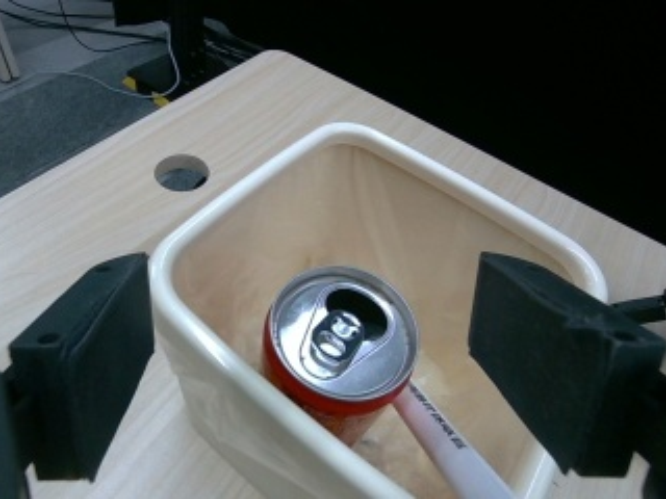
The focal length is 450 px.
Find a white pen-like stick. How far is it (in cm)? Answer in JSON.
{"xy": [446, 441], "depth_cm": 15.9}
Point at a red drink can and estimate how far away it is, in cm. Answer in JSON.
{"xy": [342, 346], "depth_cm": 16.0}
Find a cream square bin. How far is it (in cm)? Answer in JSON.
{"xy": [254, 192], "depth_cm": 20.8}
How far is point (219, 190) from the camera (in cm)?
41.1
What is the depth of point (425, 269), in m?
0.274
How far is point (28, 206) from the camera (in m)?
0.373
